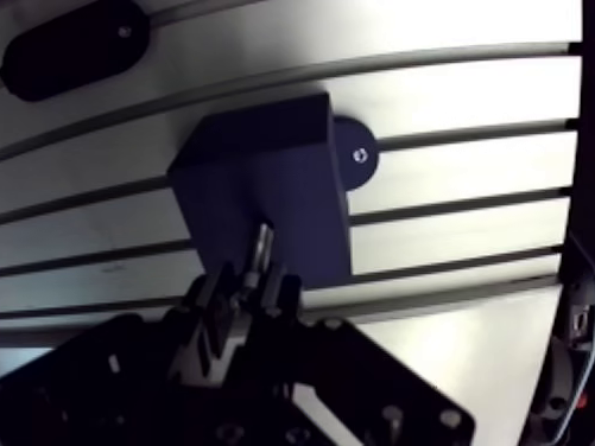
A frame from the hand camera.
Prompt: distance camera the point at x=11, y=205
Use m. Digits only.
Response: 0.301

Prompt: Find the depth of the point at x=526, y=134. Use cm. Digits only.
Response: 25.3

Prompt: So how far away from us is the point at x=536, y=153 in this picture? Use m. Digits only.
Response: 0.258

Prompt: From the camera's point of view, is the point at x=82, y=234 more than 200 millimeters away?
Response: yes

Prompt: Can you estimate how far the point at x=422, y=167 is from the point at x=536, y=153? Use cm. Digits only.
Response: 7.6

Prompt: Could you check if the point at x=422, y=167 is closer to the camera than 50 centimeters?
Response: yes

